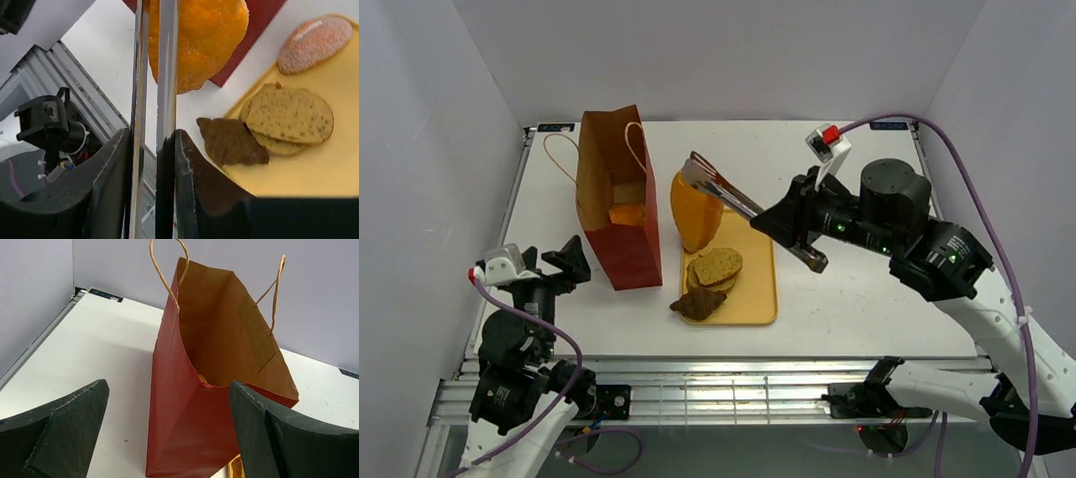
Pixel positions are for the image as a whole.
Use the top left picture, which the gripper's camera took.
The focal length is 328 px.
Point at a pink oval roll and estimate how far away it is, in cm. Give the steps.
Position in the image: (314, 42)
Endpoints: (303, 22), (322, 60)
Size in pixels = sqrt((322 - 303)**2 + (60 - 22)**2) = 42 px
Actual size ~ 6.2 cm
Depth = focal length * actual size / size in pixels = 328 * 6.2 / 42 = 48.4 cm
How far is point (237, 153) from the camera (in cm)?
47.0
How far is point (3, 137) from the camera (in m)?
0.547
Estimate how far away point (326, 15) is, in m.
0.523
